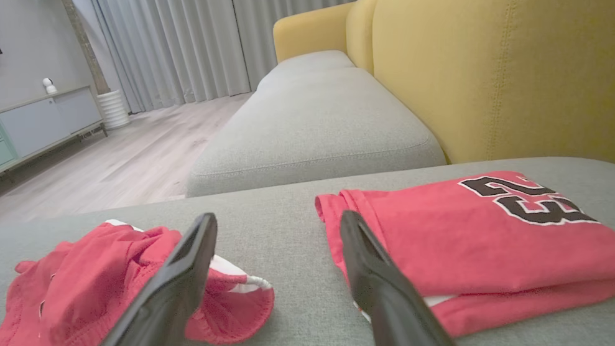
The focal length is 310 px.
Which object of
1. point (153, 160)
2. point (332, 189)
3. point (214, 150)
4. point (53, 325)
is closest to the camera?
point (53, 325)

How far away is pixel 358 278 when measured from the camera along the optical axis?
8.5 centimetres

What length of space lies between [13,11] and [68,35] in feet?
1.998

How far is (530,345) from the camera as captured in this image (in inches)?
7.40

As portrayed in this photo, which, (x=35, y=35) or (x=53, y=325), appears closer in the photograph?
(x=53, y=325)

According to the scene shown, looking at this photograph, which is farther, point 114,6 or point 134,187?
point 114,6

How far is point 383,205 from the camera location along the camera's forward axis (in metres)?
0.284

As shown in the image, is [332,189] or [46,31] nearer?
[332,189]

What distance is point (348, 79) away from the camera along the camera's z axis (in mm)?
1233

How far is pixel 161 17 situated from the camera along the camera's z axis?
11.497 ft

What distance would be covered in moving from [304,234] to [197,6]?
3.955 meters

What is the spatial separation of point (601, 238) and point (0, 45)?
11.670 ft

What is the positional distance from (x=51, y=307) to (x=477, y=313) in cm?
26.9

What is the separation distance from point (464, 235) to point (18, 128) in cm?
282.6

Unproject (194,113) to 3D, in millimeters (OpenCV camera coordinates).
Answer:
(-1226, -647, 3262)

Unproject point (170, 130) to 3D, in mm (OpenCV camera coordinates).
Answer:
(-1248, -392, 2702)

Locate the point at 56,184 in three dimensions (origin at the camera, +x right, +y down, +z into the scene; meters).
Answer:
(-1.649, 0.068, 1.825)

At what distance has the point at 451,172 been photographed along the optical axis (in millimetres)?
433

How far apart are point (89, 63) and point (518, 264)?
394.3 centimetres

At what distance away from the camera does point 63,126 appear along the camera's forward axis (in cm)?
239.4

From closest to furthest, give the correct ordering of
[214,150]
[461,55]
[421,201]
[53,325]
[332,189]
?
1. [53,325]
2. [421,201]
3. [332,189]
4. [461,55]
5. [214,150]

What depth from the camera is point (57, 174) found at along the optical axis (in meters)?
2.032

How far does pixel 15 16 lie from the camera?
2.429m
